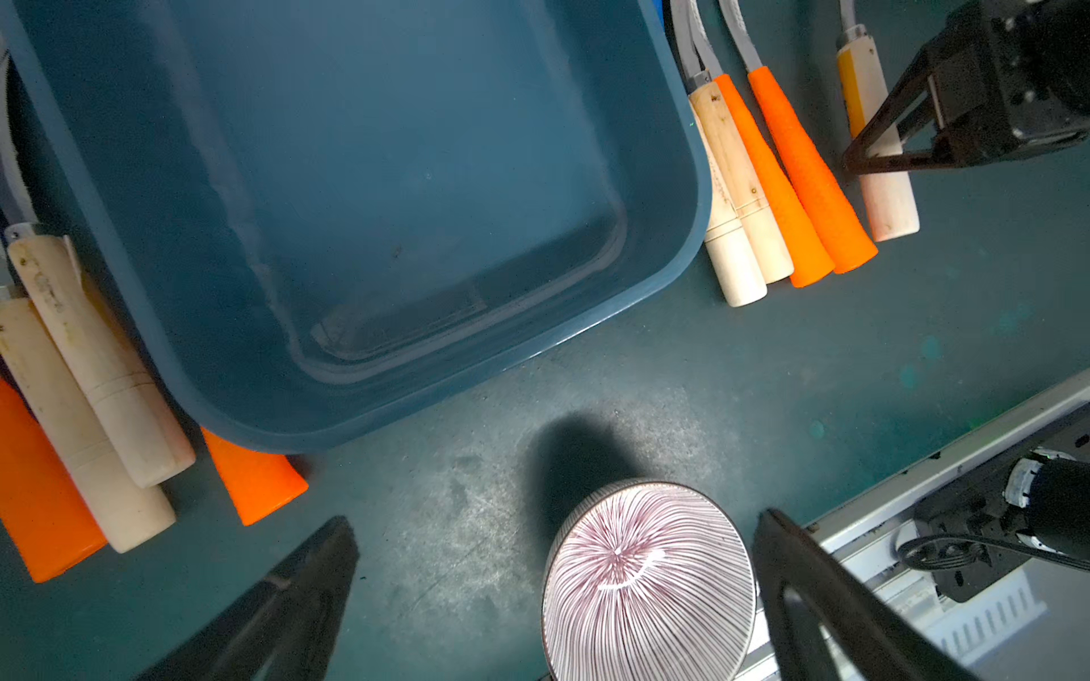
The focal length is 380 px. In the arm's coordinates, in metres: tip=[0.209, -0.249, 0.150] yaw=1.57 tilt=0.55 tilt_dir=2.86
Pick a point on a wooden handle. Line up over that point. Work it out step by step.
Wooden handle: pixel (130, 407)
Spot straight below the gripper: (502, 434)
Error right in the picture ≈ -0.183 m
Error up in the picture ≈ 0.022 m
Picture right, in the arm's axes = (cos(yaw), sin(yaw)) = (cos(1.57), sin(1.57)) = (0.001, 1.000)
Picture up, in the arm's axes = (-sin(yaw), cos(yaw)) = (-1.000, 0.001)
Move = error right * picture right + error up * picture up = -0.183 * (0.001, 1.000) + 0.022 * (-1.000, 0.001) = (-0.022, -0.183) m
Goal = tip + move = (0.209, -0.249) + (-0.022, -0.183) = (0.187, -0.432) m
Length of the move = sqrt((-0.022)^2 + (-0.183)^2) = 0.184 m
Lined up to begin with (within 0.02 m)? 0.184 >= 0.02, so no
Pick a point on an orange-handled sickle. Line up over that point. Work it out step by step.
Orange-handled sickle: pixel (812, 259)
Spot straight below the gripper: (502, 434)
Error right in the picture ≈ 0.203 m
Error up in the picture ≈ 0.104 m
Picture right, in the arm's axes = (cos(yaw), sin(yaw)) = (cos(1.57), sin(1.57)) = (0.001, 1.000)
Picture up, in the arm's axes = (-sin(yaw), cos(yaw)) = (-1.000, 0.001)
Move = error right * picture right + error up * picture up = 0.203 * (0.001, 1.000) + 0.104 * (-1.000, 0.001) = (-0.104, 0.203) m
Goal = tip + move = (0.209, -0.249) + (-0.104, 0.203) = (0.105, -0.046) m
Length of the move = sqrt((-0.104)^2 + 0.203^2) = 0.228 m
Lined up to begin with (within 0.02 m)? 0.228 >= 0.02, so no
